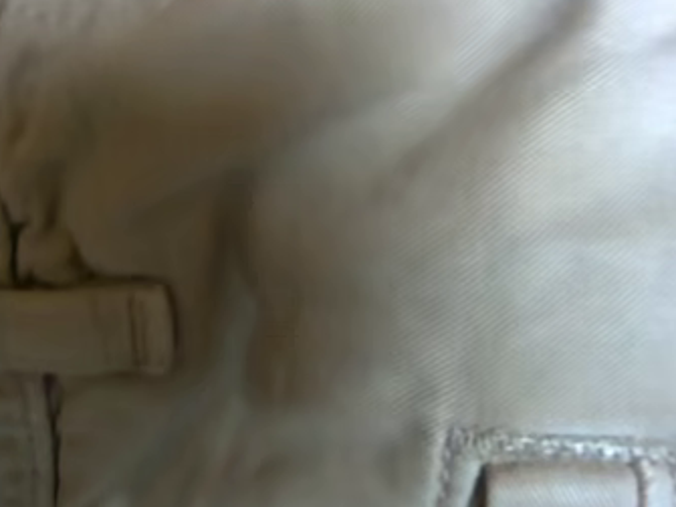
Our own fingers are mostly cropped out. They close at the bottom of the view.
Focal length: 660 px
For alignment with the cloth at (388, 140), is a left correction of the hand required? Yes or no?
No.
